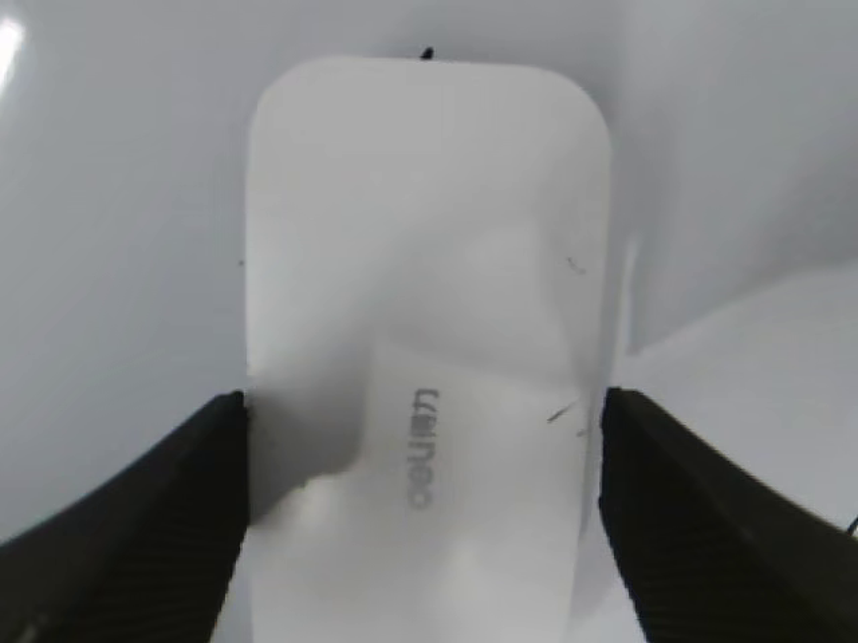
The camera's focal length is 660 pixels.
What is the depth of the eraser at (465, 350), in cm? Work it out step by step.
Real size ≈ 6.0 cm
Edge pixels: (247, 349), (594, 352)
Apparent size = √((594 − 247)² + (352 − 349)²) = 347 px
Distance = focal length × real size / apparent size = 660 × 6.0 / 347 = 11.4 cm
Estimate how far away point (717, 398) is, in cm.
15.1
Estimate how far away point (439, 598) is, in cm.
12.1
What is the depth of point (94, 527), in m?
0.08
